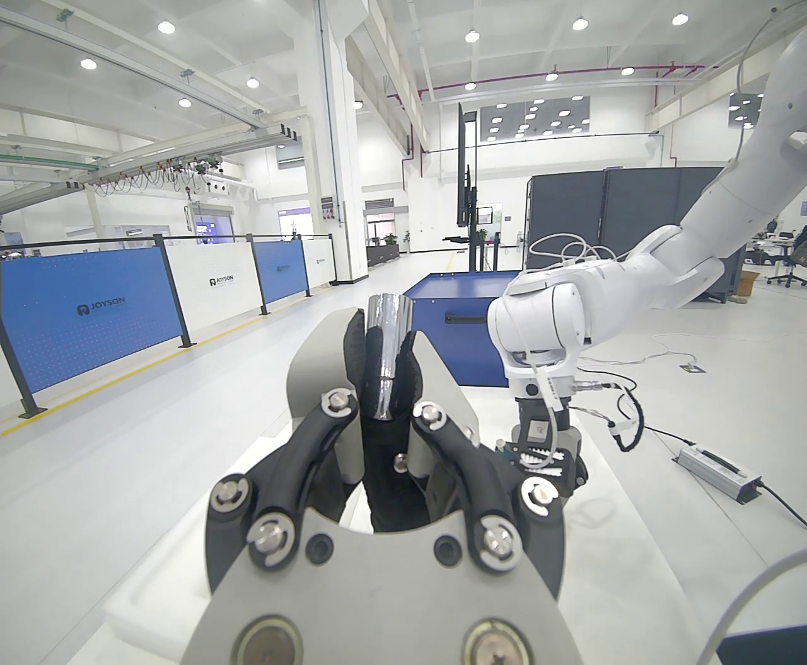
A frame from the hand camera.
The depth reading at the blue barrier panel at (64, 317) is 84.5 inches.
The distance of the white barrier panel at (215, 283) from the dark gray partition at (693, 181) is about 220.9 inches.
